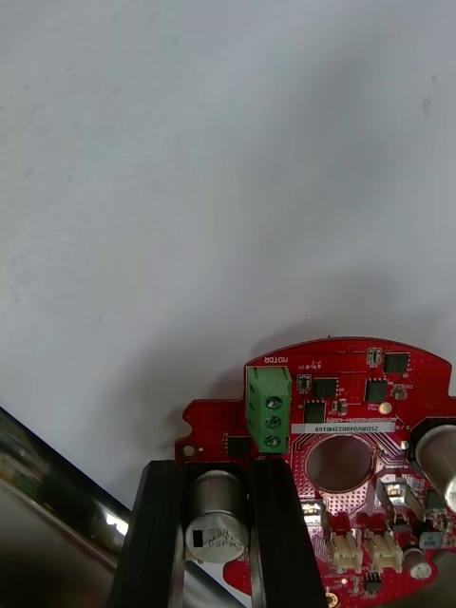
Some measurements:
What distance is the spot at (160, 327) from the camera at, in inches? 4.1 in.
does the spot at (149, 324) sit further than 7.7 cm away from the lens Yes.
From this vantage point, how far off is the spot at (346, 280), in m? 0.108 m.
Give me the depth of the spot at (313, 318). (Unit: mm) 109 mm.
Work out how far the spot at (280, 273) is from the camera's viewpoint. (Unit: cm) 10.5 cm.
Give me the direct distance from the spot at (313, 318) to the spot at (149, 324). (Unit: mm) 47 mm.
